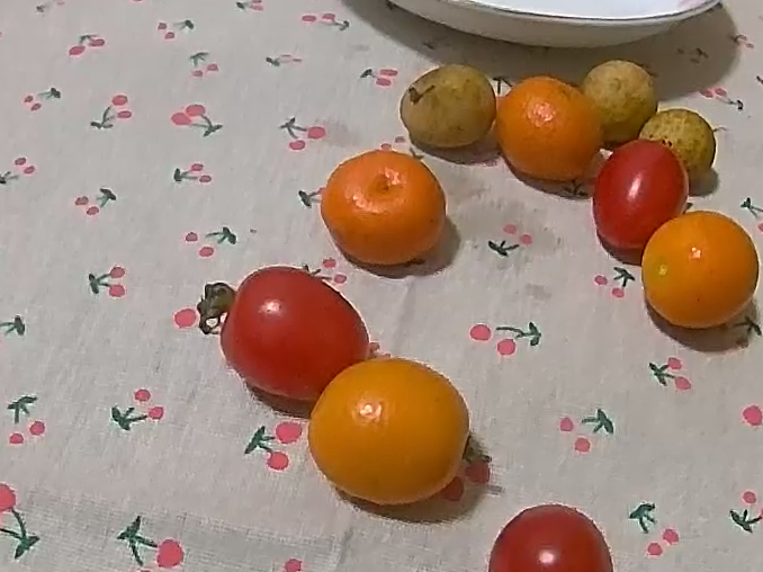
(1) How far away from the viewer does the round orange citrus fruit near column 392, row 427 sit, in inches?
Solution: 7.0 in.
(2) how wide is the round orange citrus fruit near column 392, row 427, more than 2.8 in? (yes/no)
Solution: No.
